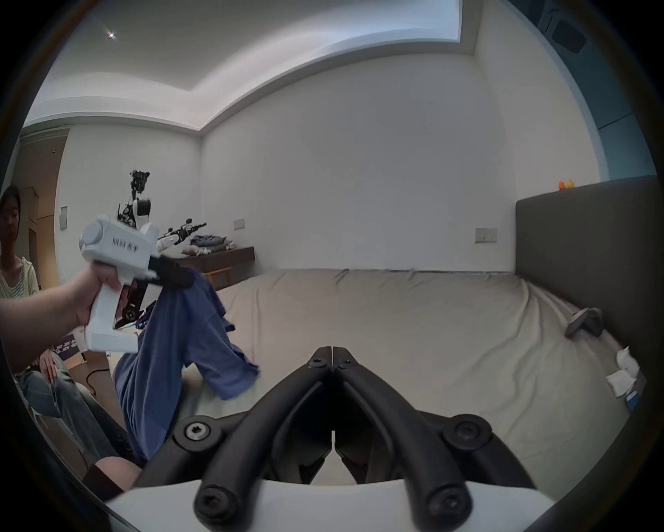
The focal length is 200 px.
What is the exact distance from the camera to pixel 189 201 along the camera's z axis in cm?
190.7

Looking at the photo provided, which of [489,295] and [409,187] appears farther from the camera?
[409,187]

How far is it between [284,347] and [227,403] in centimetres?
24.0

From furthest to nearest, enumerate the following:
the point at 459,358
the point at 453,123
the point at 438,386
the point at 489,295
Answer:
the point at 453,123 → the point at 489,295 → the point at 459,358 → the point at 438,386

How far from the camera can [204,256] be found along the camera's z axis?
133.1 centimetres

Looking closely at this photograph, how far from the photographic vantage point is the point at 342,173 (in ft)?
4.367

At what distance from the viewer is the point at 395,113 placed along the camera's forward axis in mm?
1079

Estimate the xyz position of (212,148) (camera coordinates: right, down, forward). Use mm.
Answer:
(-1462, -1439, 1820)

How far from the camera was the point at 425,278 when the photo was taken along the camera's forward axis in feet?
3.485

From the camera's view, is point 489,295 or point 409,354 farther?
point 489,295

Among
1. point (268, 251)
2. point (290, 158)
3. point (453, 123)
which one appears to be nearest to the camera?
point (453, 123)

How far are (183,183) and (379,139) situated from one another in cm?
223.0

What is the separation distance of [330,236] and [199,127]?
2.305m

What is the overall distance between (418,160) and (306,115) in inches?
39.16

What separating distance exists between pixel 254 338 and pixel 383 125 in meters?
1.491

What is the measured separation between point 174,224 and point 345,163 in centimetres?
198.0

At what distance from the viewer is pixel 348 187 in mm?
1337

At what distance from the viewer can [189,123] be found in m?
1.601

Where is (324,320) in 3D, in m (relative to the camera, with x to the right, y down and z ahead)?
(-0.028, 0.191, 0.682)

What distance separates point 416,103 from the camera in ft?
3.285

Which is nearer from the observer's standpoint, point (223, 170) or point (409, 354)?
point (409, 354)

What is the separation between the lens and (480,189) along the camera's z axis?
986 millimetres

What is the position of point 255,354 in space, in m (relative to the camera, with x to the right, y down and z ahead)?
(-0.212, 0.242, 0.481)
